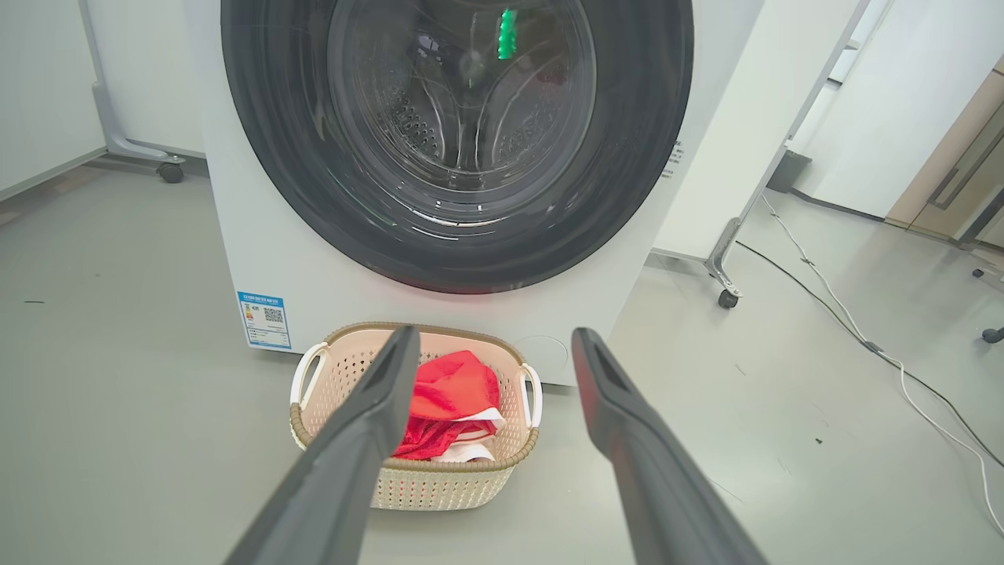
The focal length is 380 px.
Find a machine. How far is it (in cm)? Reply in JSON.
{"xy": [455, 140], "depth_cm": 48.4}
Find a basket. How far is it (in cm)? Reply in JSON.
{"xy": [420, 485], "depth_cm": 43.2}
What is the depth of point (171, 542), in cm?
37.8
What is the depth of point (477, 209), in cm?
50.4
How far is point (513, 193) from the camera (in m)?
0.504
